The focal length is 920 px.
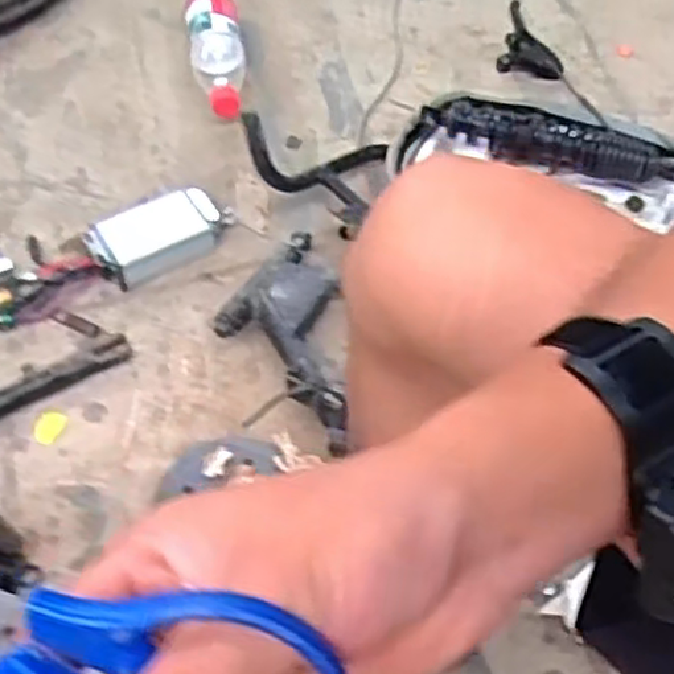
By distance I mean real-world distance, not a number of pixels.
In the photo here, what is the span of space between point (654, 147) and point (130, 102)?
598 mm

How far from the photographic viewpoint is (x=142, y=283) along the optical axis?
0.94 m

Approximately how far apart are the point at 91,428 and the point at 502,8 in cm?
73.0

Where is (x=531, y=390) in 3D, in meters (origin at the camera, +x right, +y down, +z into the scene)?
(0.058, 0.016, 0.273)

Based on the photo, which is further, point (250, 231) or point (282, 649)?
point (250, 231)

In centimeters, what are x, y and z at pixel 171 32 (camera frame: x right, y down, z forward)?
(-20.2, -37.6, 112.2)

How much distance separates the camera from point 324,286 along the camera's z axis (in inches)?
35.22

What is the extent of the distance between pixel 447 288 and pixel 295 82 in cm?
77.5

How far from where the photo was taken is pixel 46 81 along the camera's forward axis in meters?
1.09

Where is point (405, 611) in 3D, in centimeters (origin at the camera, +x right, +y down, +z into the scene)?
(1.8, 6.8, 23.7)

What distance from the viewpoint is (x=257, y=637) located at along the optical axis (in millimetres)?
213

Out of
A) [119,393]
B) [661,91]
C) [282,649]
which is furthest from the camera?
[661,91]

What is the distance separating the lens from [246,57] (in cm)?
108.4

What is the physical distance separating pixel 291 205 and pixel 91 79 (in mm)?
299

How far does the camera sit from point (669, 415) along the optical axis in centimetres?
27.8

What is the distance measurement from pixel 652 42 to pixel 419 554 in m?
1.07

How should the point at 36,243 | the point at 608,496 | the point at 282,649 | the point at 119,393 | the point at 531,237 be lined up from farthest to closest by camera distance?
the point at 36,243 > the point at 119,393 > the point at 531,237 > the point at 608,496 > the point at 282,649

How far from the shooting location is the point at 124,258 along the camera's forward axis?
0.94 m

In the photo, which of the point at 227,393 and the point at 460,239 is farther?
the point at 227,393

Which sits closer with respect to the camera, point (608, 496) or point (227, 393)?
point (608, 496)

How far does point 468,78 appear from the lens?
1.07 meters

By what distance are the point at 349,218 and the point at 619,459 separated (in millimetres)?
682

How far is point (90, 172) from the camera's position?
1.02m
